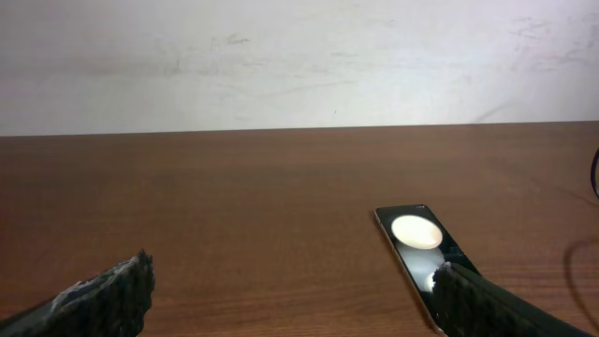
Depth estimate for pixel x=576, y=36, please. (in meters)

0.578 meters

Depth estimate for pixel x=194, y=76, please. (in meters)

0.555 meters

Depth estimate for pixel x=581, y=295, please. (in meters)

0.282 meters

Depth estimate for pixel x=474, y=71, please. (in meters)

0.597 meters

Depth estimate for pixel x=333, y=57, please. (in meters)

0.561 meters

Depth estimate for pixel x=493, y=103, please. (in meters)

0.634 meters

